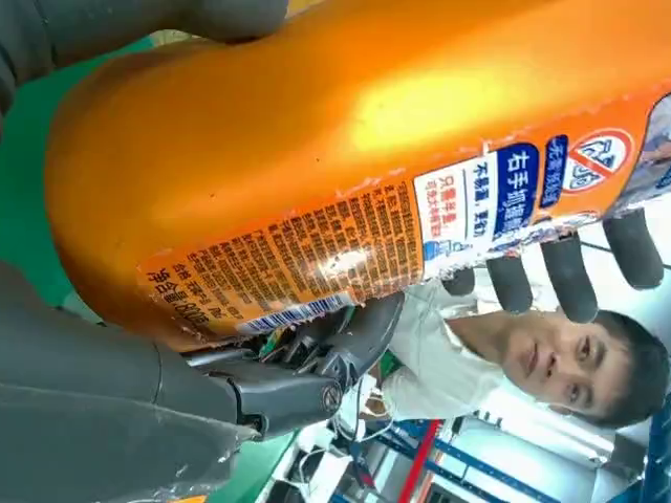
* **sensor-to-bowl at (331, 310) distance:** not in this picture
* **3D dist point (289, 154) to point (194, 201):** 2.2 cm
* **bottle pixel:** (328, 136)
